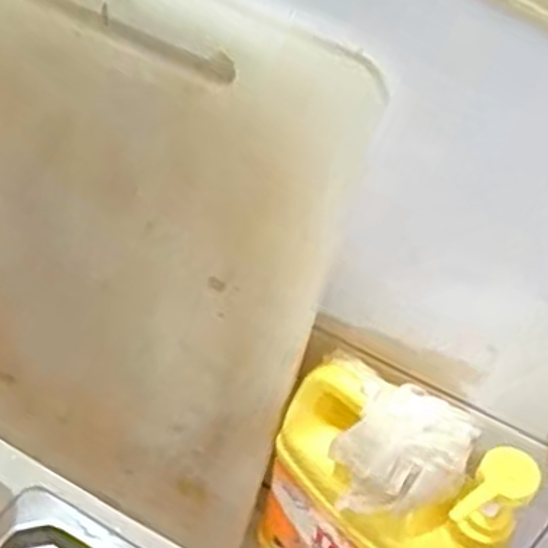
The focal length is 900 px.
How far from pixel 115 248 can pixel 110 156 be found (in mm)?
66

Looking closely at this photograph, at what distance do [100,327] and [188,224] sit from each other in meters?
0.136

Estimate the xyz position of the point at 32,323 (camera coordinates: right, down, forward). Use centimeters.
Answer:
(-17.3, 3.5, 63.6)

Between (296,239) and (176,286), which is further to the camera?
(176,286)

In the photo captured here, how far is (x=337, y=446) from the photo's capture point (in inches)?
19.80

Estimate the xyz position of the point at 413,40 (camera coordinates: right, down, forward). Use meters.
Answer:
(0.072, -0.121, 0.514)

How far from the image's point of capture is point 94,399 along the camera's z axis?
0.644 m

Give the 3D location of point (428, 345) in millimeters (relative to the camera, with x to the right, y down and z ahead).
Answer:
(88, 42, 528)

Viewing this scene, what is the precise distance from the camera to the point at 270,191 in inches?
18.53

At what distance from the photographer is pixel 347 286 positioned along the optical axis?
0.534 metres

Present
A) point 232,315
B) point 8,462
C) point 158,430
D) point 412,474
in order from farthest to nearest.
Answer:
point 8,462
point 158,430
point 232,315
point 412,474

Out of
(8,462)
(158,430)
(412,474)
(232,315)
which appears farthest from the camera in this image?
(8,462)

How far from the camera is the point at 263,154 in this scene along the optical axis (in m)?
0.462

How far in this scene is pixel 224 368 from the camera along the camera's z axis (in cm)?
55.6

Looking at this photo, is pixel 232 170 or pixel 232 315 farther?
pixel 232 315

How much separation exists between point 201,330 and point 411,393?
0.135m

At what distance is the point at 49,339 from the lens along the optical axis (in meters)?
0.637

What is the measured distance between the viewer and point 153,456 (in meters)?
0.638

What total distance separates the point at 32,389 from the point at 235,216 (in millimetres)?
270

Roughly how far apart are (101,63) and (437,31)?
17.7cm

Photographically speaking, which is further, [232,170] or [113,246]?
[113,246]

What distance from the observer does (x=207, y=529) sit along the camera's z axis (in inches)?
25.08

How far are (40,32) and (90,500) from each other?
0.368 m
